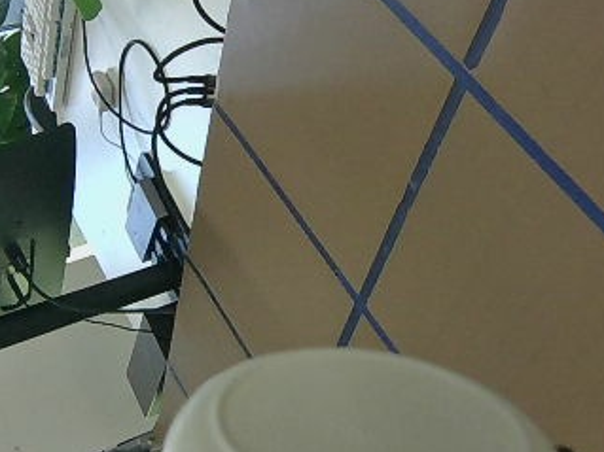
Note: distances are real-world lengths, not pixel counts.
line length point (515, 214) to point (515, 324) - 7.4 centimeters
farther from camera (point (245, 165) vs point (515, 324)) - point (245, 165)
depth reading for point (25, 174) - 97.7 centimeters
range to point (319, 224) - 70.4 centimeters
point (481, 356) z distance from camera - 58.3 centimeters
